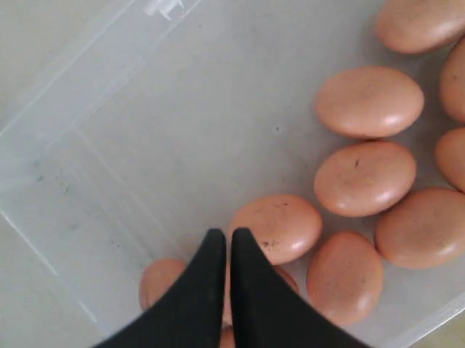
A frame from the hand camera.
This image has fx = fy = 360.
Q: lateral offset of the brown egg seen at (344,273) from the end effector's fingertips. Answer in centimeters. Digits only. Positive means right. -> +6.6
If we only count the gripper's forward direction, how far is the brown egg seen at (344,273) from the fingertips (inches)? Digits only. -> 2.7
